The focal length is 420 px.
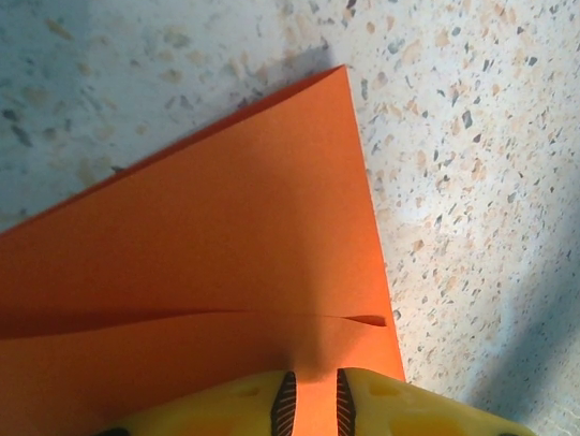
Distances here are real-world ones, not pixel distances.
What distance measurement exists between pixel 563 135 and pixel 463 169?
5.4 centimetres

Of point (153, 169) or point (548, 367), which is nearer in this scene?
point (153, 169)

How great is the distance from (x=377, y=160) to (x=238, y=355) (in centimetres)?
4.8

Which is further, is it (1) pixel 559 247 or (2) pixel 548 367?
(2) pixel 548 367

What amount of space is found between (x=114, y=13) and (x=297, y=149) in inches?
1.31

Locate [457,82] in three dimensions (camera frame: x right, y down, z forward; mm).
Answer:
(37, -30, 92)

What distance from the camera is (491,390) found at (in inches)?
6.76

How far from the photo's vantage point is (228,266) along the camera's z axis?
71mm

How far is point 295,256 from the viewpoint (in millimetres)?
79

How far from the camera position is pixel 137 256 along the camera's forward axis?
0.062 meters

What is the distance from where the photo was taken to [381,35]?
0.076 metres

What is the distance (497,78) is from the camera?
101 millimetres

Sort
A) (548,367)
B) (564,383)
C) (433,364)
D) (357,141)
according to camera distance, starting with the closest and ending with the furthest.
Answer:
(357,141), (433,364), (548,367), (564,383)

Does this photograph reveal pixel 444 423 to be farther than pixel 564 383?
No

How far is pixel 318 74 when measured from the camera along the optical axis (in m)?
0.071

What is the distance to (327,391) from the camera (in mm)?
99

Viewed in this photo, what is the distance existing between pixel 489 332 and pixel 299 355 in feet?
0.310

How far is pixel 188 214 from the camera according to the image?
6.4 centimetres

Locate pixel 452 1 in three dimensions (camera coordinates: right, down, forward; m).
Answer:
(0.033, -0.043, 0.083)

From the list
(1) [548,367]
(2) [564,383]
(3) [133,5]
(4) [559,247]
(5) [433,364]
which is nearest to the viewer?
(3) [133,5]

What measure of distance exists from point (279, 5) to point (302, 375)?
7.3 cm

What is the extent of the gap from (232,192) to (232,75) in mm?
18

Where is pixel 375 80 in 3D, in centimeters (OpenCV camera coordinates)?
(1.6, -2.6, 7.8)
